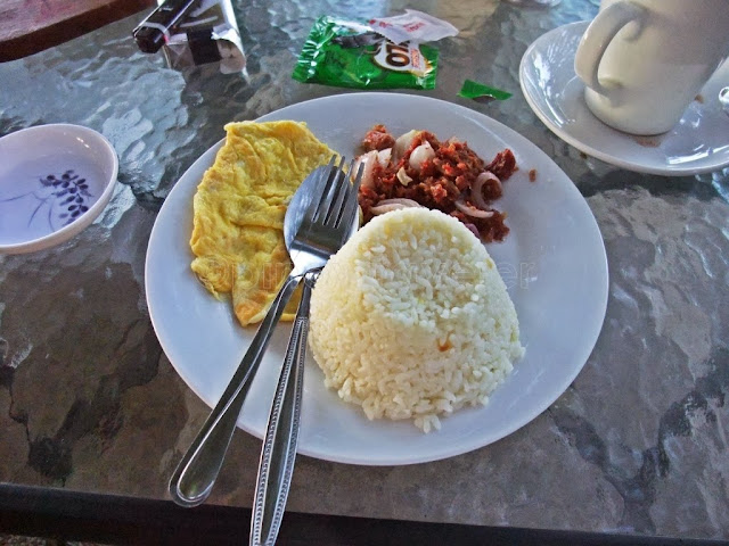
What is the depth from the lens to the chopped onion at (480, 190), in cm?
31.0
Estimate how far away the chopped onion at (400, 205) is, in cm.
30.1
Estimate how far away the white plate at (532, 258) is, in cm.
25.5
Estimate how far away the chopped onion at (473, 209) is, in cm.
30.1
